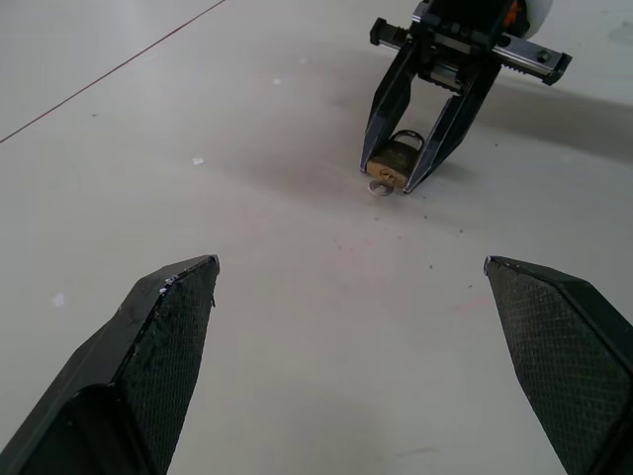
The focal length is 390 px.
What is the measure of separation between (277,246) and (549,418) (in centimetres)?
11.5

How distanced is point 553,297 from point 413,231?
10.3 cm

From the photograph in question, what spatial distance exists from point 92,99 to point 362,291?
20.1 centimetres

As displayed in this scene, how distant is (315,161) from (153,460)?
0.520ft

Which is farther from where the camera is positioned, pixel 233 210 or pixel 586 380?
pixel 233 210

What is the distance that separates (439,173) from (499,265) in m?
0.11

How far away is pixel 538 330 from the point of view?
0.08 metres

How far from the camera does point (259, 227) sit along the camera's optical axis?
0.17 m

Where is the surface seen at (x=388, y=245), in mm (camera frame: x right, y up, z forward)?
(31, -3, 170)

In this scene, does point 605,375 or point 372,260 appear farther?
point 372,260

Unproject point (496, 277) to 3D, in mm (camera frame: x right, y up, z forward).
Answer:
(45, -10, 97)

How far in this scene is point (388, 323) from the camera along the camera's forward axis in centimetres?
14.5

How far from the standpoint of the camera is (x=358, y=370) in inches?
5.14

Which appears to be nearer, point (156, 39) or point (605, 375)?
point (605, 375)

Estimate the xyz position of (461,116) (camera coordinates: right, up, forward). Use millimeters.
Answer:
(69, 58, 184)

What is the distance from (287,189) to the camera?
18.8 cm

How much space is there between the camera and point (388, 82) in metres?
0.20

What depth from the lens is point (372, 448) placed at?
11.5 centimetres

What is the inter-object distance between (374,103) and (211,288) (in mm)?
140

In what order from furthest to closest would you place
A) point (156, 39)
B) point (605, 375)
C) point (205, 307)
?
point (156, 39) → point (205, 307) → point (605, 375)

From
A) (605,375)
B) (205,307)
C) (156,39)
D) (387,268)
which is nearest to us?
(605,375)

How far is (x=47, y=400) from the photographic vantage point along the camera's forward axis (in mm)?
55

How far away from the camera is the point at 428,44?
0.19 m
